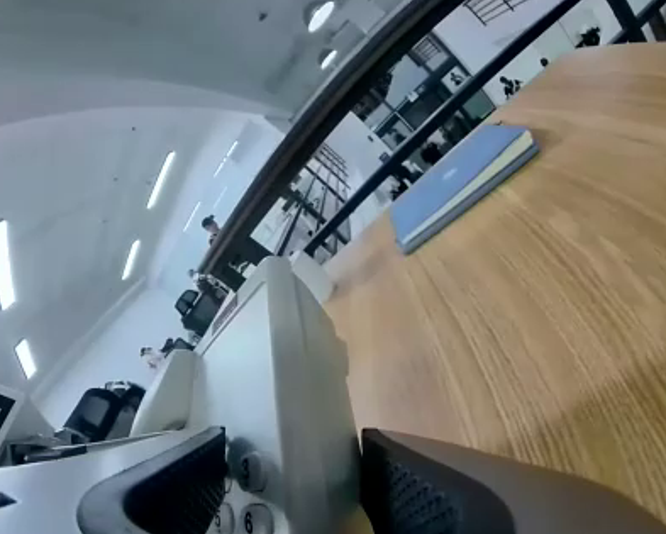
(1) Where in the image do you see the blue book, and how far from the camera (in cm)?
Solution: (x=461, y=183), 31.4 cm
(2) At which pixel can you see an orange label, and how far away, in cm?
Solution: I can't see the orange label here.
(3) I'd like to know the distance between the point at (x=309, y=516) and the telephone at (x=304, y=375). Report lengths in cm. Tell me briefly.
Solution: It comes to 4.5 cm.
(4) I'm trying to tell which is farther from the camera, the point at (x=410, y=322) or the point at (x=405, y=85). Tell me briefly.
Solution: The point at (x=405, y=85).
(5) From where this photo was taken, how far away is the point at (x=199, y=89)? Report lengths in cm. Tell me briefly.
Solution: About 191.6 cm from the camera.
